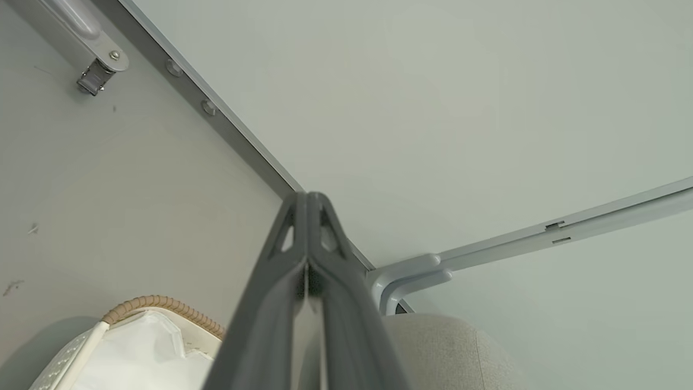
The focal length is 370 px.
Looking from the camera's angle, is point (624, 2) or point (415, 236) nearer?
point (624, 2)

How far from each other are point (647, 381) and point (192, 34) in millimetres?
1530

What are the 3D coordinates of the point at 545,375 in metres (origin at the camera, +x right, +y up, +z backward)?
(0.610, -0.557, -1.226)

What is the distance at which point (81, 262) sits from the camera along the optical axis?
0.435 m

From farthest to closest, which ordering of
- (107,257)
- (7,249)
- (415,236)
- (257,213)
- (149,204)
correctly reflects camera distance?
(415,236), (257,213), (149,204), (107,257), (7,249)

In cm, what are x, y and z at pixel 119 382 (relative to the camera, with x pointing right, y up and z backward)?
(-24.6, -20.7, -37.5)

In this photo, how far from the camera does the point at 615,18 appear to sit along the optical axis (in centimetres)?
52.8

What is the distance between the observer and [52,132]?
452mm

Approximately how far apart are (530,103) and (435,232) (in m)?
0.331

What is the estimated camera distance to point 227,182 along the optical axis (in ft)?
2.334

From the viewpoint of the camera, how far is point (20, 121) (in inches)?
16.53

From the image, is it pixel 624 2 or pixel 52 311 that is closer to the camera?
pixel 52 311

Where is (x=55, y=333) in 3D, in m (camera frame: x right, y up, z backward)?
(-0.336, -0.163, -0.387)

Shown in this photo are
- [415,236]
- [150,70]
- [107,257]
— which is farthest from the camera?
[415,236]

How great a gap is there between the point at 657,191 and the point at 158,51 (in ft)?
3.160

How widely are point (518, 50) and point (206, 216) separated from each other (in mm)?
564

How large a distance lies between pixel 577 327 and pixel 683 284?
252mm

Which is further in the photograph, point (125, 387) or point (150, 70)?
point (150, 70)

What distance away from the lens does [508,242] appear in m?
0.849

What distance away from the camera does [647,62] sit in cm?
56.6

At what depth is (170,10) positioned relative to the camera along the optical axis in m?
0.556

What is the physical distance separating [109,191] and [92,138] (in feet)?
0.281

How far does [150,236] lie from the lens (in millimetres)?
531
